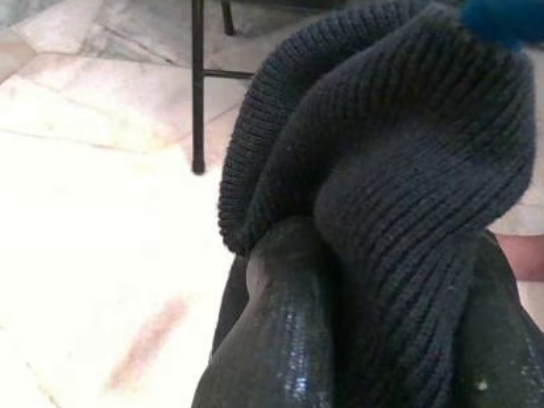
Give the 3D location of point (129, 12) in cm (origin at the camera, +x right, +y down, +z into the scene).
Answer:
(-30.9, -42.1, 122.8)

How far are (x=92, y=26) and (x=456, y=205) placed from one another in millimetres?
1260

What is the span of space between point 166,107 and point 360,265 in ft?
3.422

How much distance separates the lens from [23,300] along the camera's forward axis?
2.749 ft

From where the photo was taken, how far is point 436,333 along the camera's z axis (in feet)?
0.191

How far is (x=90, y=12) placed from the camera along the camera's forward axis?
1.224 metres

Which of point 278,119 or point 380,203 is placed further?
point 278,119

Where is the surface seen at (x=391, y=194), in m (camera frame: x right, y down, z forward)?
(0.014, -0.001, 0.062)

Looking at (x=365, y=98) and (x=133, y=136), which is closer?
(x=365, y=98)

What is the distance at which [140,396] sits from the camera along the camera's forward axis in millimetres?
760

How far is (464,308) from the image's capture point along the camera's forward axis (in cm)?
6.3

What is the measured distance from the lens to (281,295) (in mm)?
63

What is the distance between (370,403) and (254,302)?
0.73 inches

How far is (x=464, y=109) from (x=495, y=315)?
0.081 ft

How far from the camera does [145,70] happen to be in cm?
112.1

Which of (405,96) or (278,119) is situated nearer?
(405,96)

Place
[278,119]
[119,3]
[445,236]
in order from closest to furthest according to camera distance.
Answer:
[445,236] < [278,119] < [119,3]

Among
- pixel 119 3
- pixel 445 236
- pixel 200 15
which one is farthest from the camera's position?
pixel 119 3

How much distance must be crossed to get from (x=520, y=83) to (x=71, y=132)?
1.049 meters

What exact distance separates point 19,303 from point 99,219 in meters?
0.177

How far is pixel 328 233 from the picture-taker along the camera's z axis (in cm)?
6.8

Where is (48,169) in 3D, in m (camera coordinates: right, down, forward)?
(-0.388, -0.060, 0.978)

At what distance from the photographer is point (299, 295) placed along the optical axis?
63 mm
